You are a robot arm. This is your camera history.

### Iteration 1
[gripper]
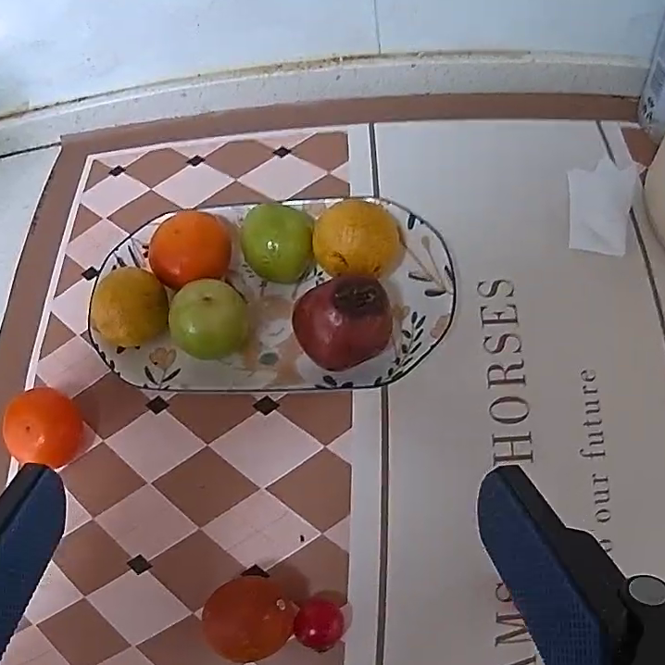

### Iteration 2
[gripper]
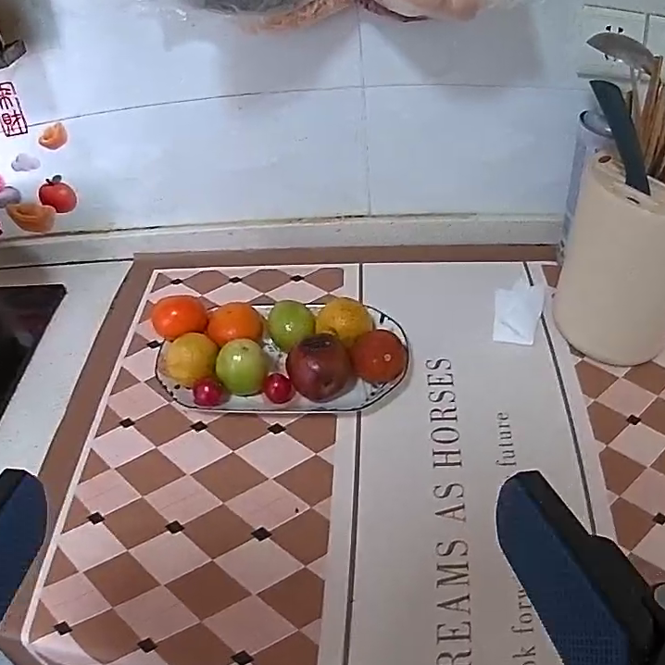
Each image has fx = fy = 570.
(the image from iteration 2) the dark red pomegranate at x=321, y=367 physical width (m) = 0.062
